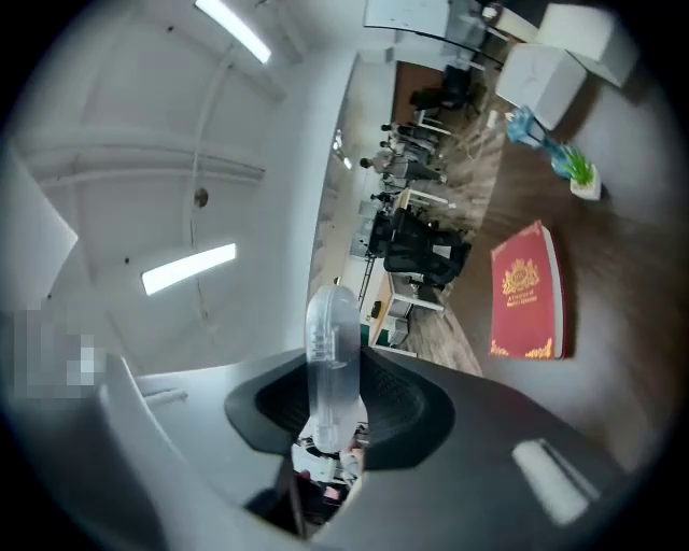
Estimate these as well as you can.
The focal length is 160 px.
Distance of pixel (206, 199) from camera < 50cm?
no
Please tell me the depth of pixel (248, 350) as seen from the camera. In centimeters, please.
Approximately 394.5cm.
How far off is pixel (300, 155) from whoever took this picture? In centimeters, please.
Looks like 239.7cm.
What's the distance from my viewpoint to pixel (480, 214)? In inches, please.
Maybe 56.8in.
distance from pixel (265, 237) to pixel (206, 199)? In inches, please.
Roughly 70.5in in a straight line.
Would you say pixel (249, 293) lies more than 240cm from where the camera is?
yes
